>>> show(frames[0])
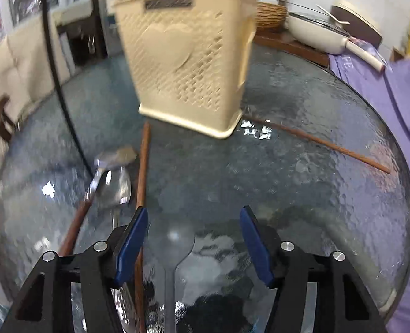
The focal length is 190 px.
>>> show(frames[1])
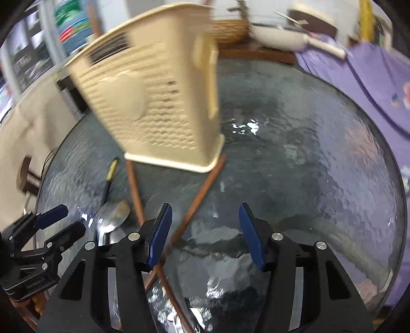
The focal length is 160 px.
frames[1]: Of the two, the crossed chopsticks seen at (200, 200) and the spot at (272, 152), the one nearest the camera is the crossed chopsticks seen at (200, 200).
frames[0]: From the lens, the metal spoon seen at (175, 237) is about 14.6 centimetres away.
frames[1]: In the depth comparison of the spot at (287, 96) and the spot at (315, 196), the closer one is the spot at (315, 196).
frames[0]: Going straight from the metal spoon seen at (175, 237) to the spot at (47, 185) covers 17.0 centimetres.
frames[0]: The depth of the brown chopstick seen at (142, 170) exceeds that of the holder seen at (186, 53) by 3.3 centimetres.
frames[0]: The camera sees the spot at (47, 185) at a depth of 16.8 centimetres.
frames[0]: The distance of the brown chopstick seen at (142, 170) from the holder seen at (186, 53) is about 12.0 centimetres.
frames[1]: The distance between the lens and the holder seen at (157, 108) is 12.0 centimetres.
